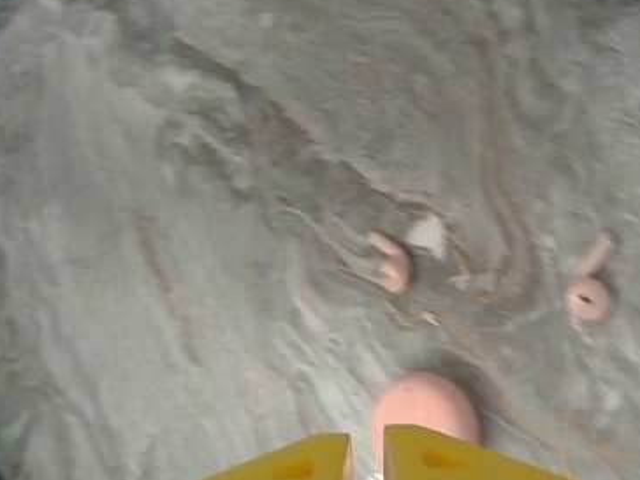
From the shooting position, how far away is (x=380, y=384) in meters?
0.321

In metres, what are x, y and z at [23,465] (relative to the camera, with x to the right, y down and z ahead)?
(-0.210, 0.159, 0.508)

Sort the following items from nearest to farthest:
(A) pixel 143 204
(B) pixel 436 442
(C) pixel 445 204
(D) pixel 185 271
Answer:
(B) pixel 436 442 → (C) pixel 445 204 → (D) pixel 185 271 → (A) pixel 143 204

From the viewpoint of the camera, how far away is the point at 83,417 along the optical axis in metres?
0.469

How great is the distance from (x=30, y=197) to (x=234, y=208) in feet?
0.791

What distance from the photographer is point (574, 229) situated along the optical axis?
10.64 inches

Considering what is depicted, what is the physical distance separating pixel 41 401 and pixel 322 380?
0.261 metres

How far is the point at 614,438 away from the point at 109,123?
393mm

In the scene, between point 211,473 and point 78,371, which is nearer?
point 211,473

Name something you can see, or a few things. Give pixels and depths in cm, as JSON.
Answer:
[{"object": "pink case", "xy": [424, 407], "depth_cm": 28.1}]

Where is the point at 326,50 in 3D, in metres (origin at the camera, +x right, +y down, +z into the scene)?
(0.003, -0.104, 0.372)

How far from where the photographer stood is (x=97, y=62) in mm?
526

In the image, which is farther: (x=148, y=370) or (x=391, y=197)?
(x=148, y=370)

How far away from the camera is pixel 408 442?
86mm

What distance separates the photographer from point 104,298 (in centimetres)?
47.3

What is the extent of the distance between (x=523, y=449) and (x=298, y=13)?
10.29 inches

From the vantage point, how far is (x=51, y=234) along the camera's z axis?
52.9 cm

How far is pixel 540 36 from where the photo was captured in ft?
0.952
